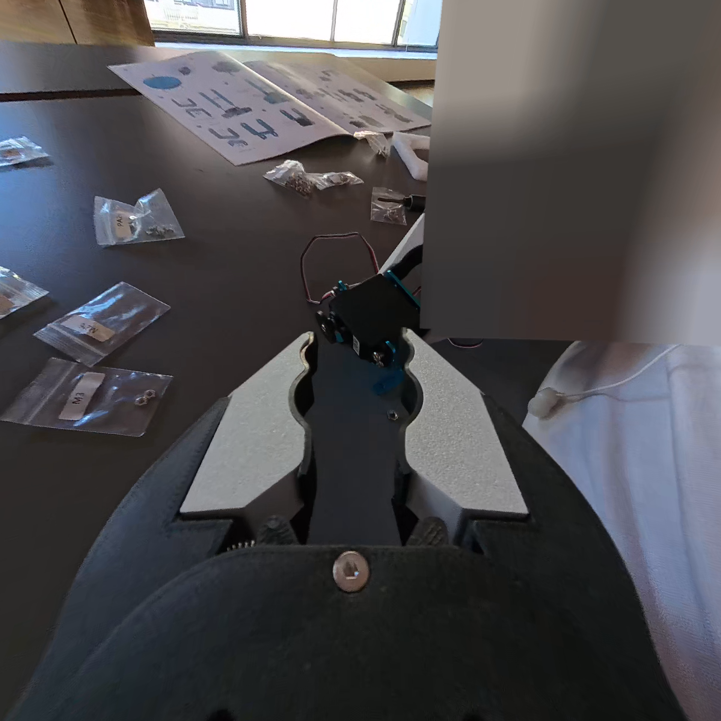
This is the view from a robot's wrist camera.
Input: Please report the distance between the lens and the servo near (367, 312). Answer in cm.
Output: 16.9 centimetres
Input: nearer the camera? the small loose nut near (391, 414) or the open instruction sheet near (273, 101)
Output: the small loose nut
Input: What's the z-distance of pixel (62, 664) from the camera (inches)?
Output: 1.7 inches
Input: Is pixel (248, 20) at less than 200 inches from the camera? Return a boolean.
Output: true
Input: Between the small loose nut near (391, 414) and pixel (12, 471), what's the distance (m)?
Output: 0.196 metres
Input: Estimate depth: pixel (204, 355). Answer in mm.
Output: 199 millimetres
